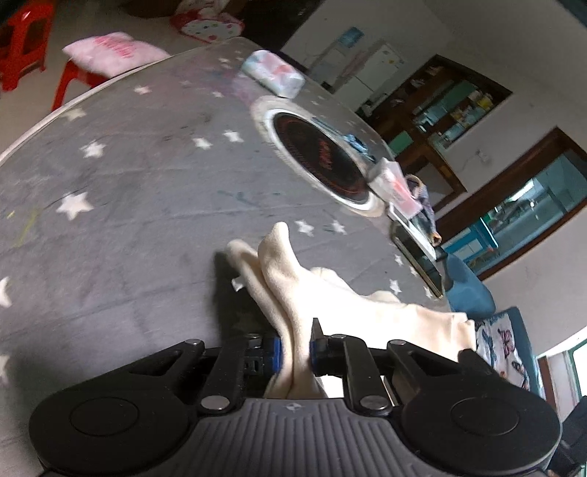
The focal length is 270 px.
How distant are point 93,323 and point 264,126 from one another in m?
0.364

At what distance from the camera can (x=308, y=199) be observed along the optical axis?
0.341 metres

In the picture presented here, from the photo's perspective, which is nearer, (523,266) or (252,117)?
(252,117)

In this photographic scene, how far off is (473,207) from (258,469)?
2.845 m

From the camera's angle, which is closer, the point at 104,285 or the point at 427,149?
the point at 104,285

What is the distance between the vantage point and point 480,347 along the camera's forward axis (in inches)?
49.12

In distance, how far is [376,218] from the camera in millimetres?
460

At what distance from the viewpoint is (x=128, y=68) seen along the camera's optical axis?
514mm

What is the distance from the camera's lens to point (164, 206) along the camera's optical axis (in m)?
0.196

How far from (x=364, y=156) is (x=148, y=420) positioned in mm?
692

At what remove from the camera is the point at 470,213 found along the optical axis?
228.2cm

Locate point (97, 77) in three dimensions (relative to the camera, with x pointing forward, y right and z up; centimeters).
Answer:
(48.4, -55.9, 51.0)

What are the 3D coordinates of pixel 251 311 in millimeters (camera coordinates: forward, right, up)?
(200, -33, -40)

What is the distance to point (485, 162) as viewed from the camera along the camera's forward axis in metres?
2.127

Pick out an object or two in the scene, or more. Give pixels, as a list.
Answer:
- window (528,213)

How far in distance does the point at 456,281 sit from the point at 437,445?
1.438 metres

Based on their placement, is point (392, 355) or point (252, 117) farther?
point (252, 117)

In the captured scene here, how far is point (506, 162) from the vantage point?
1910 mm
